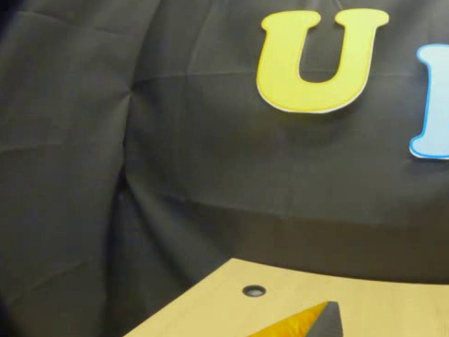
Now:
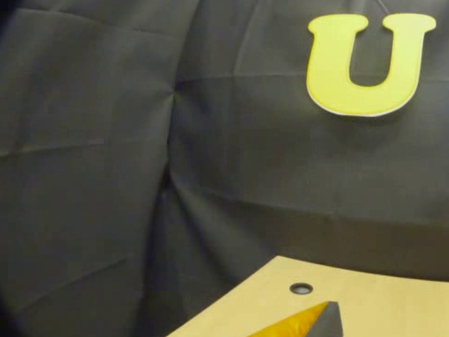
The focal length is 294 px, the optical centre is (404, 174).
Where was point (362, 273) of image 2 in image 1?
[316, 274]
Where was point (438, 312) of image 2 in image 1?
[394, 314]
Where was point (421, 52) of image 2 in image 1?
[373, 47]
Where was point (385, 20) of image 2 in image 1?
[338, 16]
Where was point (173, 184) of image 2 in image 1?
[129, 185]
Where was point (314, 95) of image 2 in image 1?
[263, 92]
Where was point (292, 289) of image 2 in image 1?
[244, 291]
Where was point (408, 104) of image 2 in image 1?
[357, 100]
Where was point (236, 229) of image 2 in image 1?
[191, 231]
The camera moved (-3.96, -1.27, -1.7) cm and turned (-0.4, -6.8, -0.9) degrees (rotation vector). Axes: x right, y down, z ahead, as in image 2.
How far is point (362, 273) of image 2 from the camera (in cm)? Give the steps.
Match in image 1: (316, 274)
Lens distortion: too large to triangulate
Depth ≈ 78.8 cm
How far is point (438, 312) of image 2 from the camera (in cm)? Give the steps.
Match in image 1: (394, 314)
Lens distortion: too large to triangulate
Depth ≈ 60.8 cm
